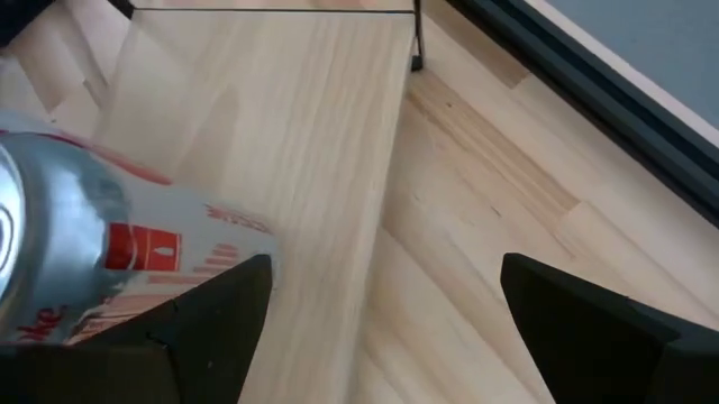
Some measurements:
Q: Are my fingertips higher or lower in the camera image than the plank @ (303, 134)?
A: lower
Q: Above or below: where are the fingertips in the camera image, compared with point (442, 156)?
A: below
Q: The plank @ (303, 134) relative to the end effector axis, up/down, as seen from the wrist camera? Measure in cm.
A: up by 2.1 centimetres
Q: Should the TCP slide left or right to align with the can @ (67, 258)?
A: left
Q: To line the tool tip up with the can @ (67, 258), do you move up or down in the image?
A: up
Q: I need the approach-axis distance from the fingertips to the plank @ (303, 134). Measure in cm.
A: about 10.7 centimetres
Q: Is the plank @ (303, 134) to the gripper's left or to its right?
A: left
